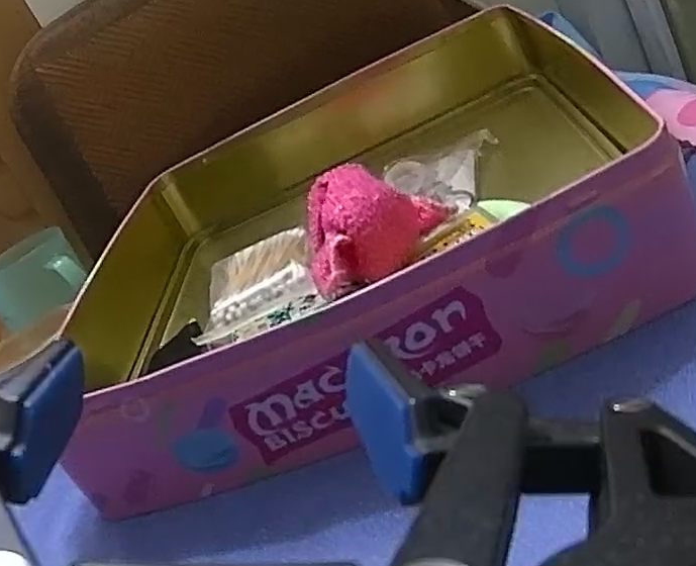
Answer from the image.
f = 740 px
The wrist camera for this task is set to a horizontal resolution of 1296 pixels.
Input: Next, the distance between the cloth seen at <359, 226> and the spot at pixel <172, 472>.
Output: 14.0 centimetres
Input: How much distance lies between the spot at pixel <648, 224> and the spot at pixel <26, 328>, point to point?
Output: 40.9 centimetres
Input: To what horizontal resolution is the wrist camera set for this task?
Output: The horizontal resolution is set to 1296 pixels.
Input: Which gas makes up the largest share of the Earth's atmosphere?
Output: Nitrogen.
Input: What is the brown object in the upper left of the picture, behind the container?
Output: It appears to be the backrest of a chair.
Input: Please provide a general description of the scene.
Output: An open biscuit tin holding several small items stands on a blue surface, with the jaws of a gripper in the foreground. A brown chair back and a pale green cup are visible behind it.
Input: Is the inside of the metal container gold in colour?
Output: Yes, the interior of the container is gold in colour.
